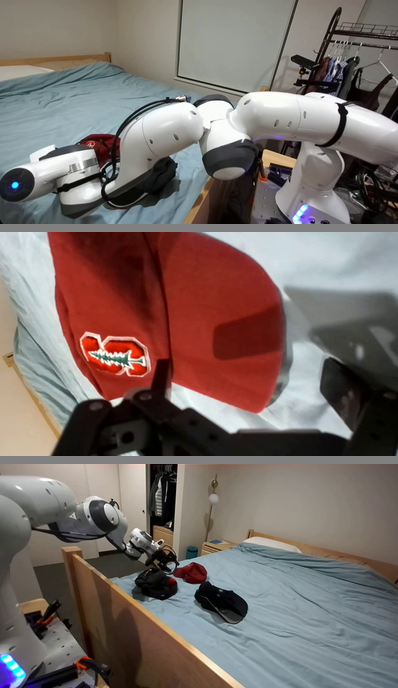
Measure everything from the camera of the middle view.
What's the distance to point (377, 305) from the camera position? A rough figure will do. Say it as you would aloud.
twelve centimetres
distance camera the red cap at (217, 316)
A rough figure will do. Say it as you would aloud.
seventeen centimetres
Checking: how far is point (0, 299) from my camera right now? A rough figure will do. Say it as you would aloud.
one hundred fifty-six centimetres
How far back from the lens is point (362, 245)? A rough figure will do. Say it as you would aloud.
eleven centimetres
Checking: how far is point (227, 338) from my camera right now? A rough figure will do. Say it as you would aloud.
seventeen centimetres
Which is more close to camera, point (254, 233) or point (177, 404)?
point (254, 233)
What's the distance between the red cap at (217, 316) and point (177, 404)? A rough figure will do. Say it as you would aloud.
twenty centimetres
